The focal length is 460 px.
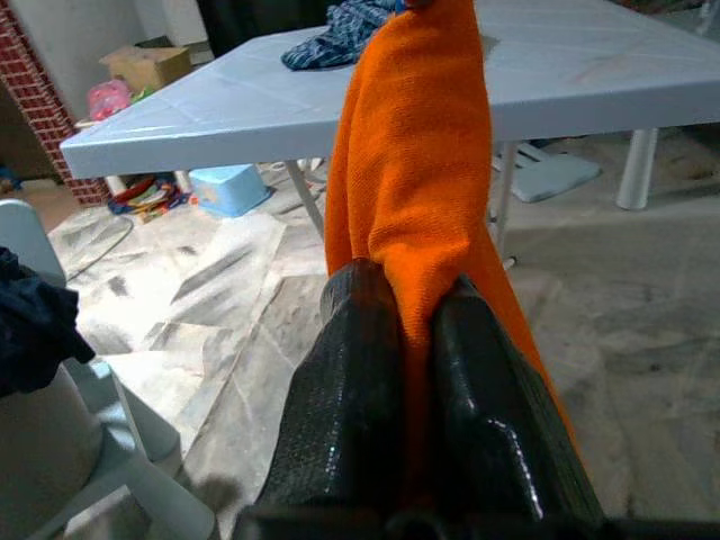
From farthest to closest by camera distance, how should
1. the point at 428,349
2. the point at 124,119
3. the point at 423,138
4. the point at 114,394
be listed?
the point at 114,394, the point at 124,119, the point at 423,138, the point at 428,349

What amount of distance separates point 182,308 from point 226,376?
14.48 inches

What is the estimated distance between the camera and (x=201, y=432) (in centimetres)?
104.0

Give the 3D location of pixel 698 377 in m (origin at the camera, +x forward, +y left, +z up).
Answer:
(0.948, -0.708, -0.238)

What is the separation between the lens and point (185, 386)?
116.4 centimetres

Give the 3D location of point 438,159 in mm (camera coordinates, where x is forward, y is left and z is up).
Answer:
(89, -15, 20)

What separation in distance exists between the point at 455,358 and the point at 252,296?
1.407 meters

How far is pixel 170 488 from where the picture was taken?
78.4 cm

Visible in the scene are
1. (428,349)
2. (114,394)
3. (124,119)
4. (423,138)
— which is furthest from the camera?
(114,394)

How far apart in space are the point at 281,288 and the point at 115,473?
786 millimetres

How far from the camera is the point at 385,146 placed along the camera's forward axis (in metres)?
0.091

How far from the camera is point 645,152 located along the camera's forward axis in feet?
4.450

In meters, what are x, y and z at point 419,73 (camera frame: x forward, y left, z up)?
(0.092, -0.012, 0.038)

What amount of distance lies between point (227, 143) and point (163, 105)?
0.213 m

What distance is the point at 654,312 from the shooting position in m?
1.108

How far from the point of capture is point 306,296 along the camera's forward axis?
138.0 cm

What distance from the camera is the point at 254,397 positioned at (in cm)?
110.0

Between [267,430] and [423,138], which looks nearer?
[423,138]

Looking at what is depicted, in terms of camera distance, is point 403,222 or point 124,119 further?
point 124,119

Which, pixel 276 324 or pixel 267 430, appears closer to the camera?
pixel 267 430

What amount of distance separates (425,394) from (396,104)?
0.187ft

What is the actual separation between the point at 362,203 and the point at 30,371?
0.561 metres

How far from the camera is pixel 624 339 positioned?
1.054m
